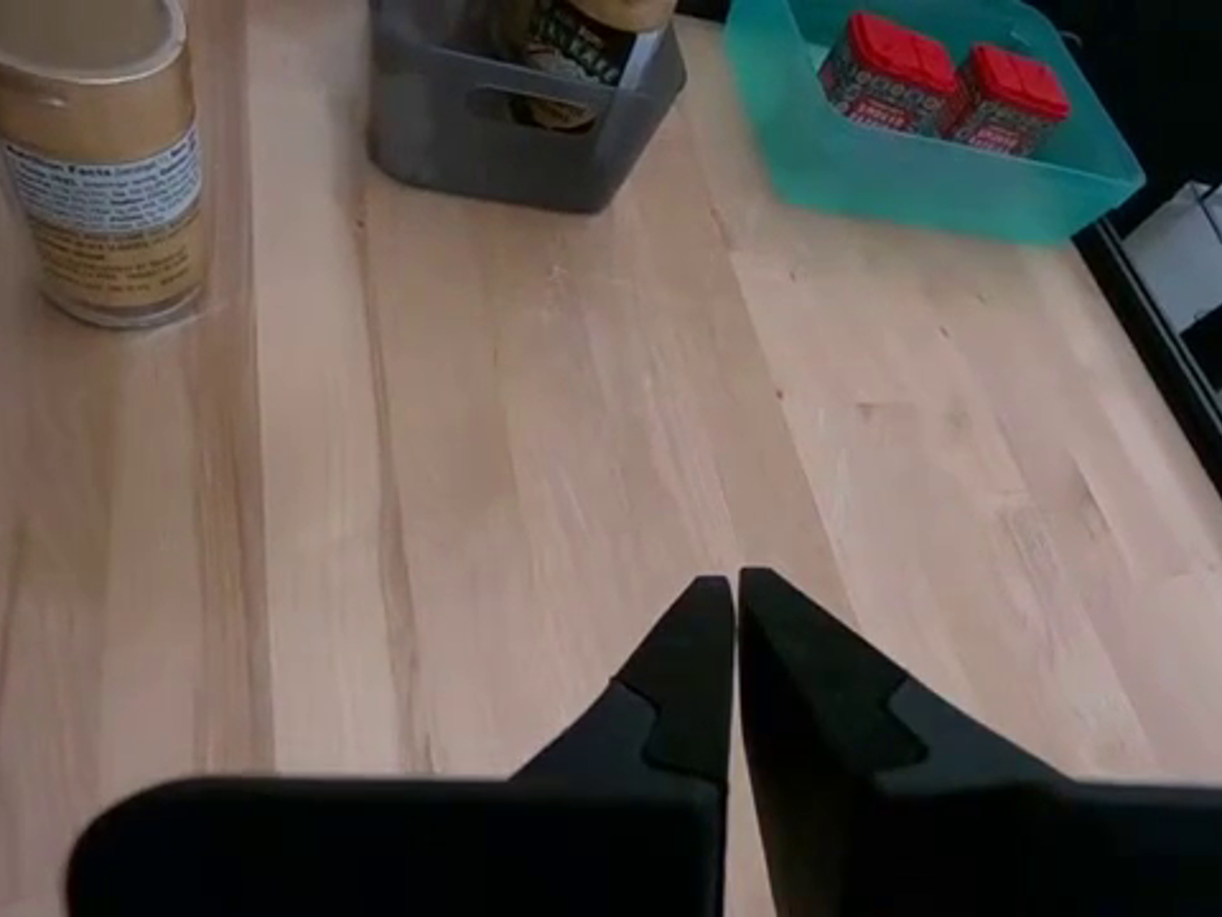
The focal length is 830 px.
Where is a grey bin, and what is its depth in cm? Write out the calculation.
Pixel: (449, 141)
Endpoints: (373, 81), (657, 126)
Span in the image = √((657 - 373)² + (126 - 81)²) = 288 px
Actual span ≈ 12.6 cm
Distance from the camera = focal length · actual span / span in the image = 830 · 12.6 / 288 = 36.3 cm
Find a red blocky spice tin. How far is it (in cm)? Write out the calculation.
Pixel: (889, 77)
Endpoints: (831, 54), (952, 103)
Span in the image = √((952 - 831)² + (103 - 54)²) = 131 px
Actual span ≈ 7.9 cm
Distance from the camera = focal length · actual span / span in the image = 830 · 7.9 / 131 = 50.1 cm
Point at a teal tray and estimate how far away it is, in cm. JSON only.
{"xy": [856, 169], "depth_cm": 47.6}
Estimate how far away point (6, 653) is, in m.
0.245
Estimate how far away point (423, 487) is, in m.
0.320
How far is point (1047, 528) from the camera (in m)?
0.440
